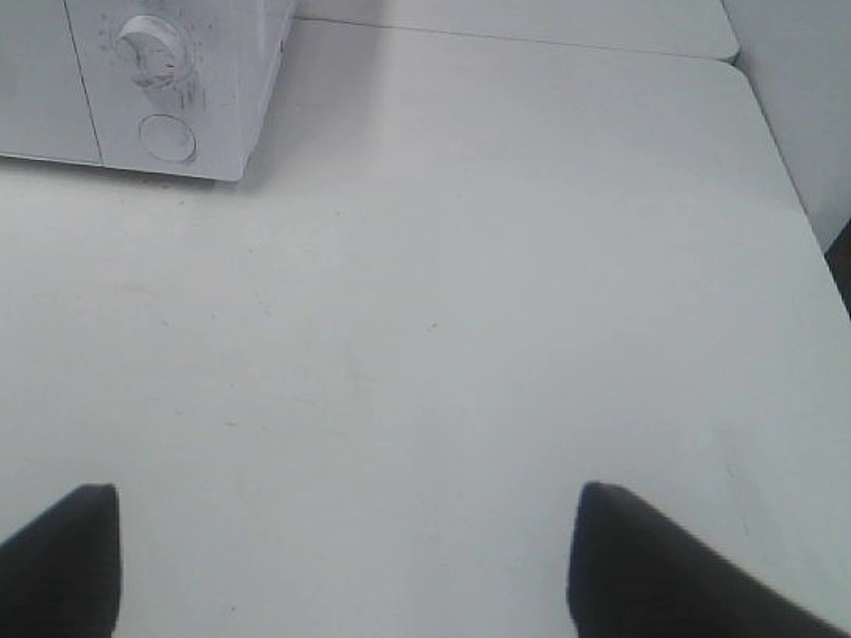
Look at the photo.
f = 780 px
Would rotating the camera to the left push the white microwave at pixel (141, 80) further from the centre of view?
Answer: no
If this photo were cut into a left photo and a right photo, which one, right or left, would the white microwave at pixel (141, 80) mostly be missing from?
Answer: right
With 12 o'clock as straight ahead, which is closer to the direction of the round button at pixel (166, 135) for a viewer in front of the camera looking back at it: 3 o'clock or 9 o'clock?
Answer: 3 o'clock
